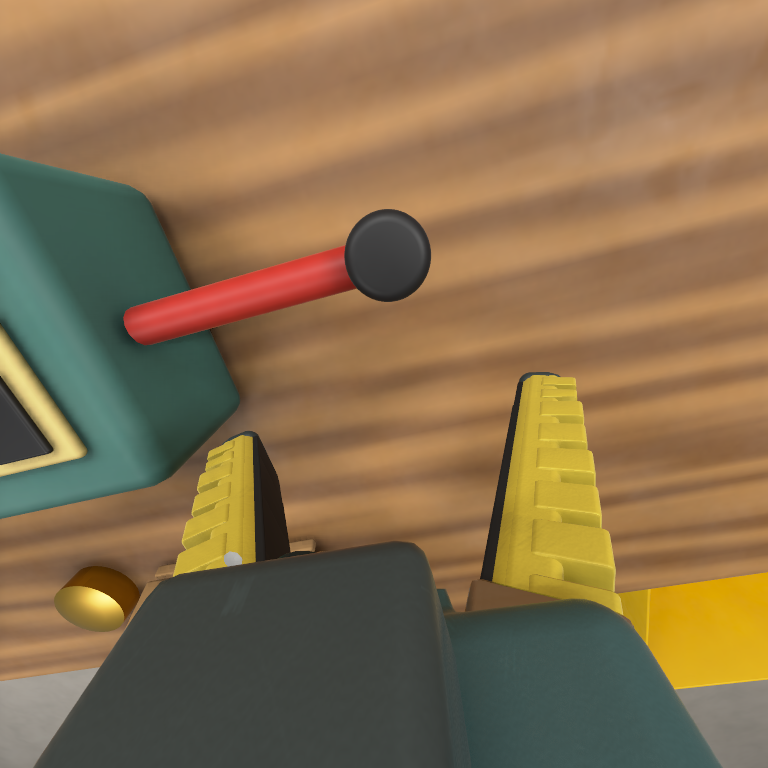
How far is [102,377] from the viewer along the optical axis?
123 mm

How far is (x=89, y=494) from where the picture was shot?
0.141 m

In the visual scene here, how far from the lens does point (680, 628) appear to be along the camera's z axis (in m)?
1.100

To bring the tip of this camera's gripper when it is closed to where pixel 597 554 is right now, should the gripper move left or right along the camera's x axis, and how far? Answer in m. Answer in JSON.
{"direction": "right", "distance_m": 0.036}

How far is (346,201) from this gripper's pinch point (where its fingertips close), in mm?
120

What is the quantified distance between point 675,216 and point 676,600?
1591 millimetres

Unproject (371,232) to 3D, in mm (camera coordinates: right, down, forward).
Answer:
(-4, -46, 100)

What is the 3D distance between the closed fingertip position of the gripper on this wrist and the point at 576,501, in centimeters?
8.1

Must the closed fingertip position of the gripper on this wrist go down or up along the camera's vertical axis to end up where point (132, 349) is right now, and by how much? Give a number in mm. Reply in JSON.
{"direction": "up", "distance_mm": 35}

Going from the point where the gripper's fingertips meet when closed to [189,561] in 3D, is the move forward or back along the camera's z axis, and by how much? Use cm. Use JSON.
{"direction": "back", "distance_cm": 6.0}

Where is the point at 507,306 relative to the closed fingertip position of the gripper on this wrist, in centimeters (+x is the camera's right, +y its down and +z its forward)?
(6.8, -6.4, 4.7)

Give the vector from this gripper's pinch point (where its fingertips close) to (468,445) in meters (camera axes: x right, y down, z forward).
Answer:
(0.055, 0.021, 0.083)

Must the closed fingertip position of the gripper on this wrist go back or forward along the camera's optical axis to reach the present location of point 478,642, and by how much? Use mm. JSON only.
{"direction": "back", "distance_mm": 99}

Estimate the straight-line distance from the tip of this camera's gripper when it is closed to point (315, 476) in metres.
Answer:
0.118

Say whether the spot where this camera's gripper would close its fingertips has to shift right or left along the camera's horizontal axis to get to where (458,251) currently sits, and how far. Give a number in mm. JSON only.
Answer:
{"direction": "right", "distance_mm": 38}

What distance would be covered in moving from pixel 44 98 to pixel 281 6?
0.401 ft

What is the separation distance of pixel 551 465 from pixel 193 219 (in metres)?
0.203

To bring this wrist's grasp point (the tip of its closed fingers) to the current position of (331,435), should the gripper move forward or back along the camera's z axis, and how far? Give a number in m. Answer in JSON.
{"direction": "forward", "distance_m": 0.083}

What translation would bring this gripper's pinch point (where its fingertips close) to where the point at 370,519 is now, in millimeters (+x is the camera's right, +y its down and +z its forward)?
(-12, 82, 109)

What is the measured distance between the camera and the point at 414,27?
5.71 inches
